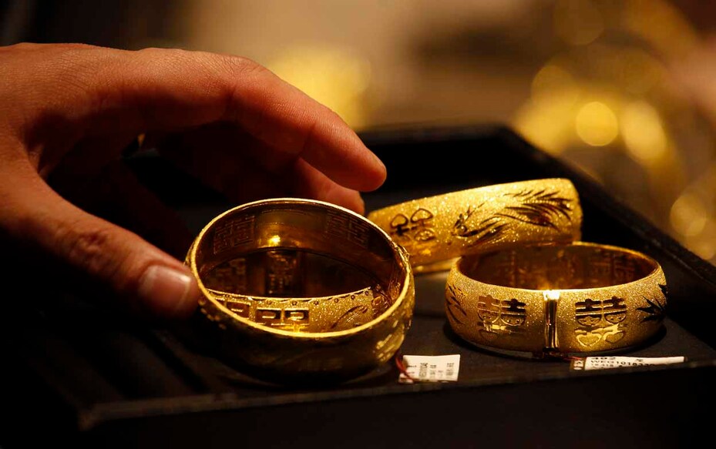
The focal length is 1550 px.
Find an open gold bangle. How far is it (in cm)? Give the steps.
Position in the image: (301, 290)
Opposite edges: (187, 264), (411, 313)
Apparent span = sqrt((411 - 187)^2 + (313 - 264)^2) = 229 px
Physical span ≈ 6.8 cm
Distance = focal length * physical span / apparent span = 1550 * 6.8 / 229 = 46.0 cm
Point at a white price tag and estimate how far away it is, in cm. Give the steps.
Position in the image: (620, 362)
Opposite edges: (571, 364), (685, 359)
Apparent span = sqrt((685 - 571)^2 + (364 - 359)^2) = 114 px
Physical span ≈ 3.3 cm
Distance = focal length * physical span / apparent span = 1550 * 3.3 / 114 = 44.9 cm
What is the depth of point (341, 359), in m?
0.415
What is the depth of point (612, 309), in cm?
45.4
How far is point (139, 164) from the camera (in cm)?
56.0
